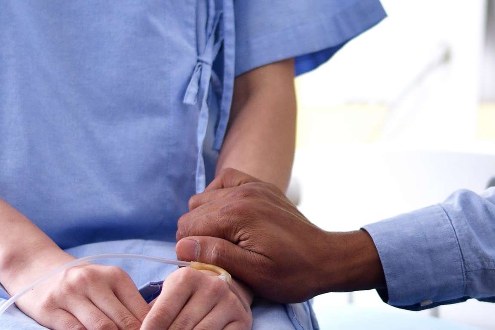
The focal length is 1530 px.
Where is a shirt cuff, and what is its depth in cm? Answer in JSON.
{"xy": [419, 259], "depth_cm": 116.4}
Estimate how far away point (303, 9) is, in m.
1.296
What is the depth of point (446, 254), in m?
1.167
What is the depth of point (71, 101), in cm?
118.2
